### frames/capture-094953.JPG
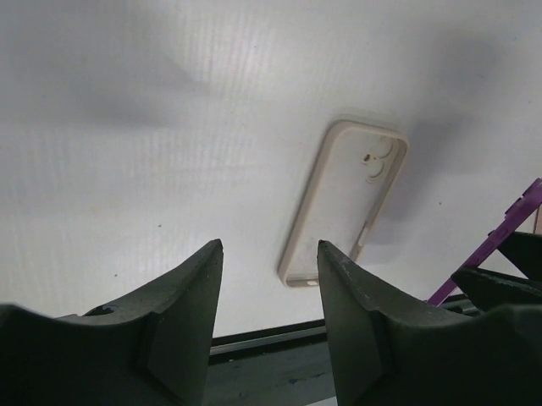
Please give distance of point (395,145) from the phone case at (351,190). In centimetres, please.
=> 5.0 centimetres.
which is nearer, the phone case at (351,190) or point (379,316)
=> Point (379,316).
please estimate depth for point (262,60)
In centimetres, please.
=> 19.0 centimetres.
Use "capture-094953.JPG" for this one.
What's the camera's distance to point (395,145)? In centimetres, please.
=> 26.7 centimetres.
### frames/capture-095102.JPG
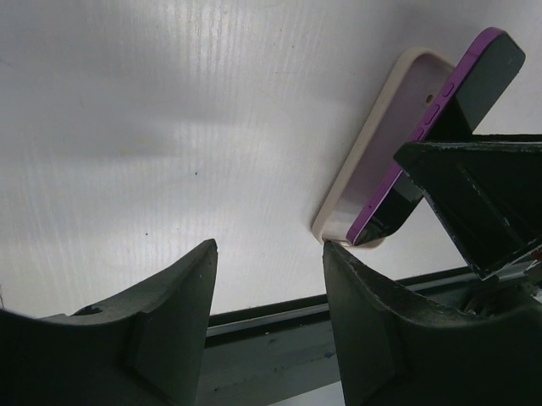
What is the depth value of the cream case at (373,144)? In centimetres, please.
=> 23.0 centimetres.
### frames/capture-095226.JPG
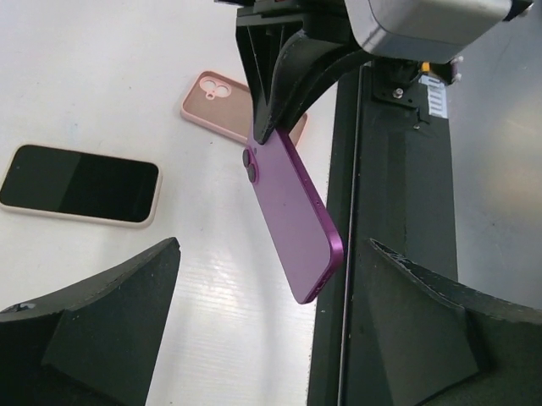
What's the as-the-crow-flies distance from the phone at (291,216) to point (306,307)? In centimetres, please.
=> 16.9 centimetres.
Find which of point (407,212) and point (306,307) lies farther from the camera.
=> Point (407,212).
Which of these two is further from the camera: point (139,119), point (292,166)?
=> Point (139,119).
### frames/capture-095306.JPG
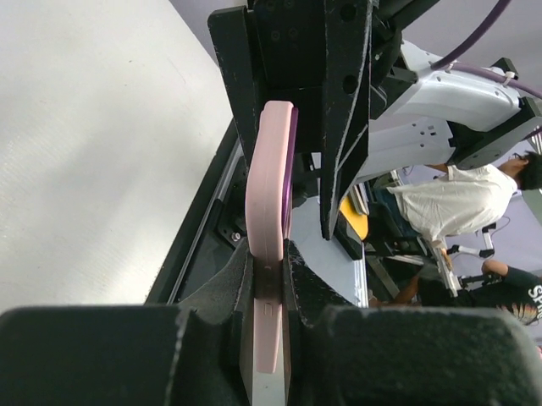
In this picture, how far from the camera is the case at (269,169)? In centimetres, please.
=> 11.0 centimetres.
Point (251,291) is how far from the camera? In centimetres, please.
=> 10.6 centimetres.
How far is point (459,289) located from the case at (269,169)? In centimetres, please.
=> 298.1 centimetres.
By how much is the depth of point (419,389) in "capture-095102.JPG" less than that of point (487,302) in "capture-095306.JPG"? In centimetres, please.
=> 237.8 centimetres.
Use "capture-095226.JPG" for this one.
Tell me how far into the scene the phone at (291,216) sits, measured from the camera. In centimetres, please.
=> 21.3 centimetres.
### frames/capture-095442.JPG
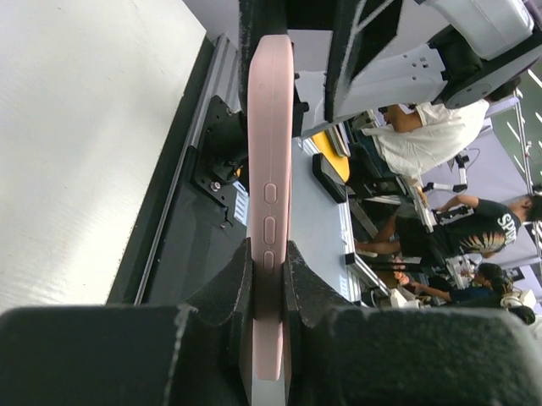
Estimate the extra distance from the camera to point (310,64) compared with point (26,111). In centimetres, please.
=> 44.7 centimetres.
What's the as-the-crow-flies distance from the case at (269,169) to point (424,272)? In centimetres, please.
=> 310.2 centimetres.
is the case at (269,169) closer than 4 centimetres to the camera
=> No.
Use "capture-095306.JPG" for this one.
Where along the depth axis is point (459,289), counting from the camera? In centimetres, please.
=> 261.2 centimetres.
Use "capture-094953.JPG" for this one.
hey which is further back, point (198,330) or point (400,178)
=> Point (400,178).
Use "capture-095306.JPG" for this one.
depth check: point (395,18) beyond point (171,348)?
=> Yes.
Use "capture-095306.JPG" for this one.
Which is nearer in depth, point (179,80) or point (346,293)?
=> Point (179,80).
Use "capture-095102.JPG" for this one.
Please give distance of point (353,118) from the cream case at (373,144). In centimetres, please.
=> 2.7 centimetres.
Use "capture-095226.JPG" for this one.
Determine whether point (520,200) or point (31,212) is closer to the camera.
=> Point (31,212).
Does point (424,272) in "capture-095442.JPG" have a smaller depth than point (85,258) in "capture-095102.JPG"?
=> No.
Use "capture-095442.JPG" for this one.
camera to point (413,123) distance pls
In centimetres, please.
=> 181.2 centimetres.
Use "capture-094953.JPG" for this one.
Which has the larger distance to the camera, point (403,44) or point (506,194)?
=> Point (506,194).
